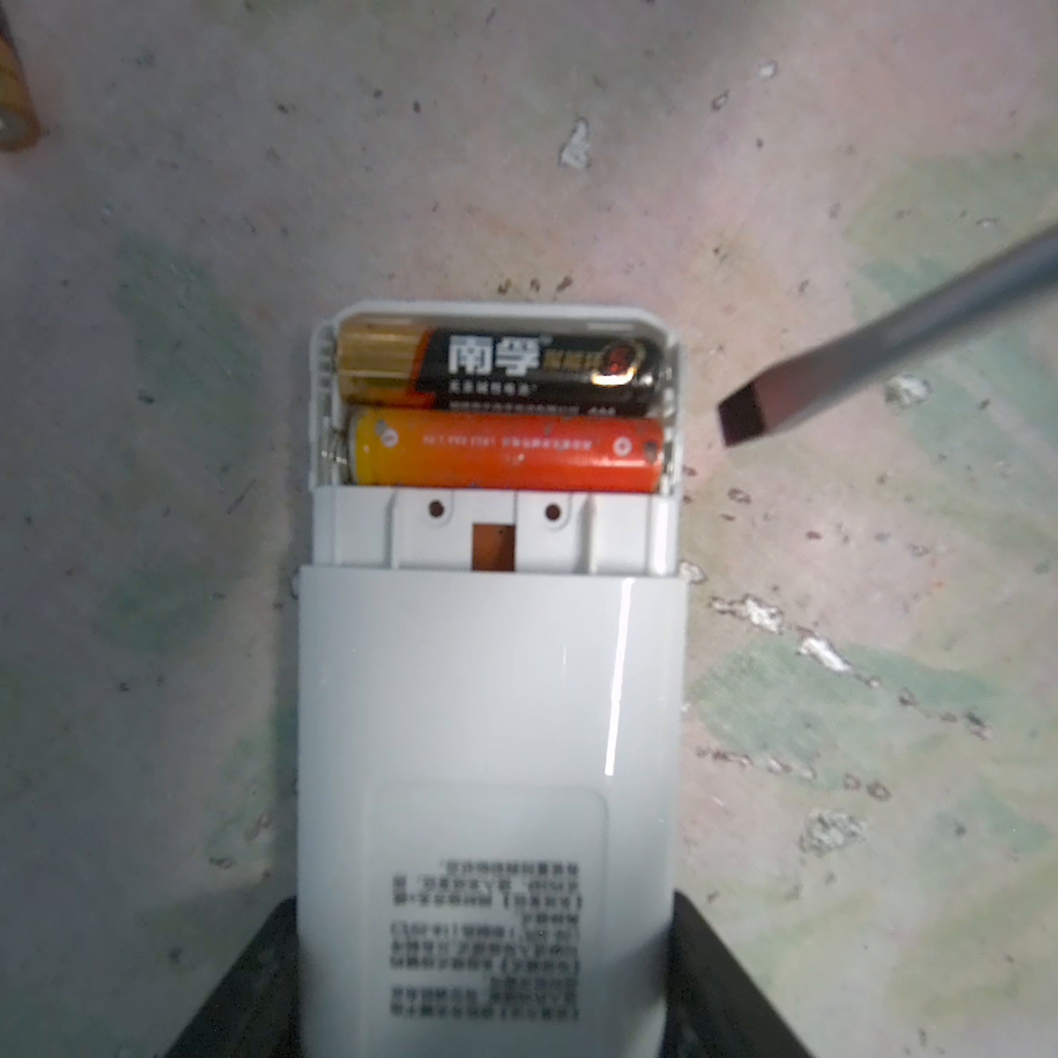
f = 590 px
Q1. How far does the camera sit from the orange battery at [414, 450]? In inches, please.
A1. 3.2

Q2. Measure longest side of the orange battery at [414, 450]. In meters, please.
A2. 0.044

